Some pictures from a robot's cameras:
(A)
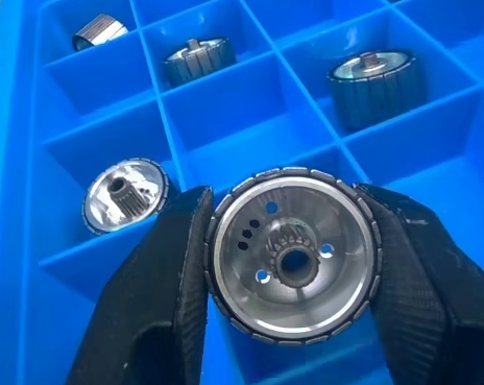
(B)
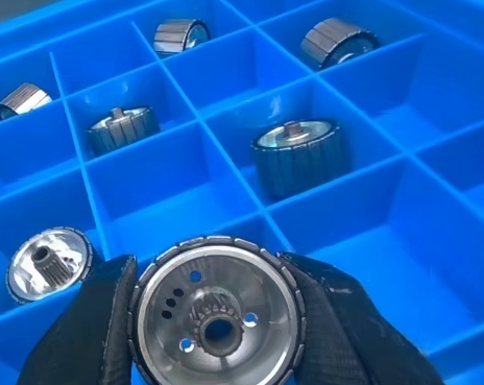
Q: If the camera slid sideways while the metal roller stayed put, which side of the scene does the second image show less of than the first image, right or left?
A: left
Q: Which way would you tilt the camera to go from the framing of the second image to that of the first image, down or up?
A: down
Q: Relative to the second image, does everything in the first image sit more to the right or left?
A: right
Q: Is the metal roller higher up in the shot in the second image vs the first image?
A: no
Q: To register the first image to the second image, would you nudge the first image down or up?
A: down
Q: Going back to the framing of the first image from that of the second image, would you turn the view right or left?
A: left
